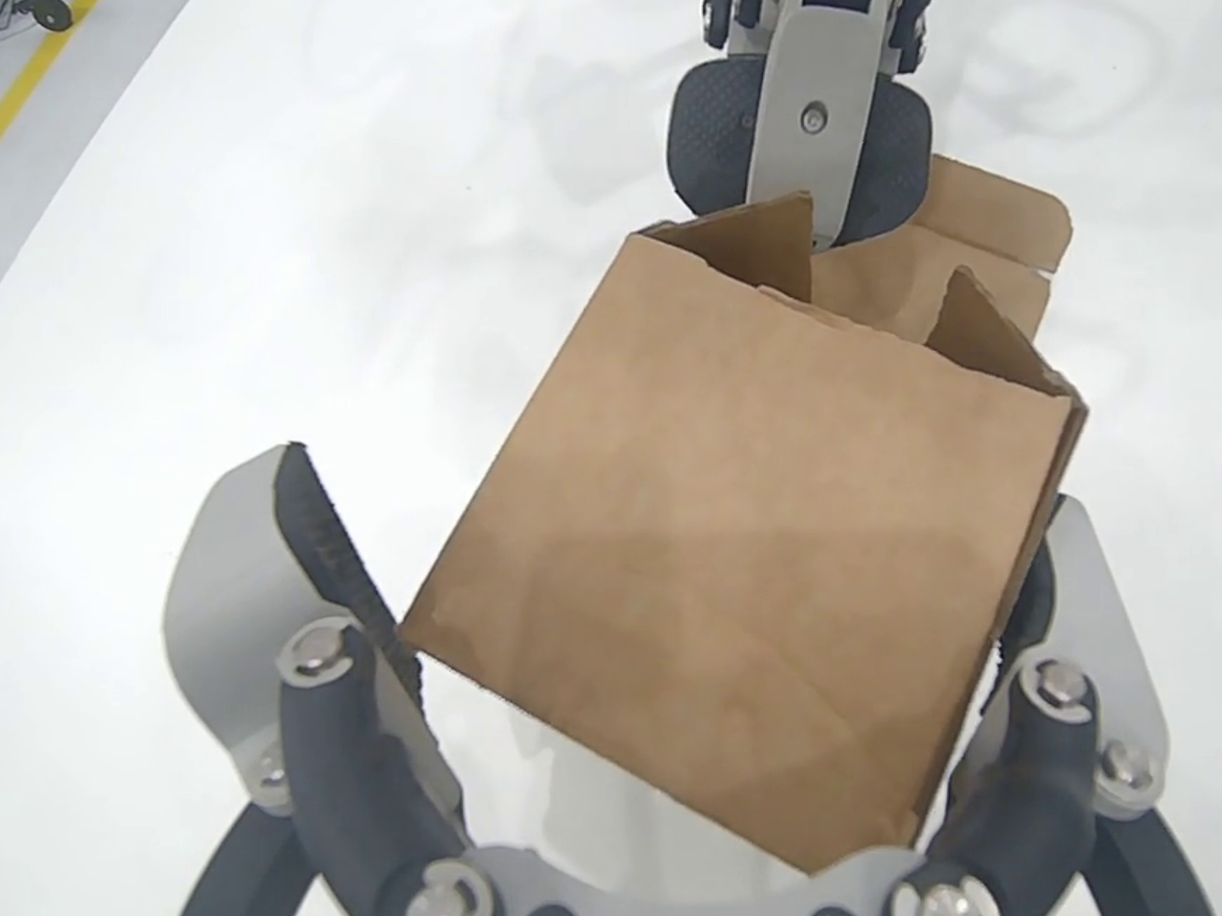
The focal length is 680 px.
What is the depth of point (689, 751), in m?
0.093
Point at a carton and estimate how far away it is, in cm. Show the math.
Position in the image: (744, 550)
Endpoints: (573, 330), (1016, 586)
Size in the image = √((1016 − 573)² + (586 − 330)²) = 512 px
True size ≈ 8.1 cm
Depth = focal length × true size / size in the image = 680 × 8.1 / 512 = 10.8 cm
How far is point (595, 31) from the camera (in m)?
0.249
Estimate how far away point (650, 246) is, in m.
0.119
